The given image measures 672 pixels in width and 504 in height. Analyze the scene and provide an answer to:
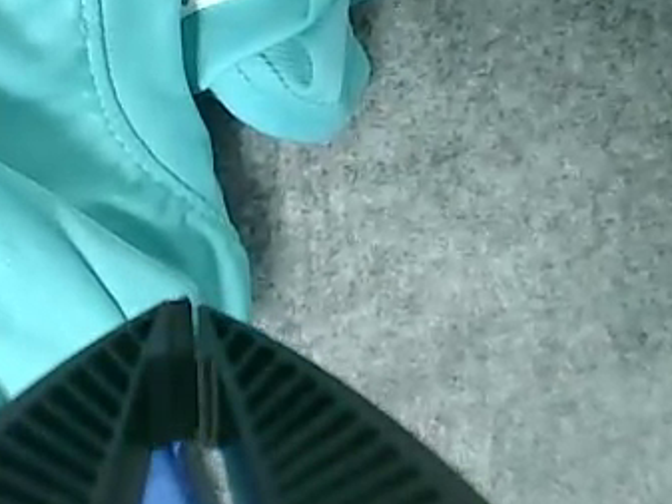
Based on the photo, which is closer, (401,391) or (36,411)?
(36,411)

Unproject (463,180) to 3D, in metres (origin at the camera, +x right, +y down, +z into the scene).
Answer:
(0.032, -0.018, 0.230)

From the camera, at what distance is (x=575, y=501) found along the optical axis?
0.805ft

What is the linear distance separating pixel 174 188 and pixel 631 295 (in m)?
0.117

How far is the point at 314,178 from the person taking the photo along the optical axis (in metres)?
0.232

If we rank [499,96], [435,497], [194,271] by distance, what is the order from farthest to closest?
1. [499,96]
2. [194,271]
3. [435,497]

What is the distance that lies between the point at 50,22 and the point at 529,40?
115 millimetres

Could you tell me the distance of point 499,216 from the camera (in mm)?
232

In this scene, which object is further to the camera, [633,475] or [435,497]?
[633,475]

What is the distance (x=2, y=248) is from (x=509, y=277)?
126mm

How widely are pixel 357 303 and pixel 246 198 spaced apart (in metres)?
0.040

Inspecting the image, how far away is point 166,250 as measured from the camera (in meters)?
0.199

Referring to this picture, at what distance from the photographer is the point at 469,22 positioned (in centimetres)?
22.2

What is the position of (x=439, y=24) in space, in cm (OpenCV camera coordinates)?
(2.6, -5.6, 22.2)

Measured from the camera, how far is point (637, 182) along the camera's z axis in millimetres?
229

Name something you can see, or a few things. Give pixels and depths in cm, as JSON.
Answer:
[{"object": "crumpled teal shirt", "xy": [12, 52], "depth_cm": 17.5}]

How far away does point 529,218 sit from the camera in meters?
0.231

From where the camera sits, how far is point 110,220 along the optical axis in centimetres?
19.2
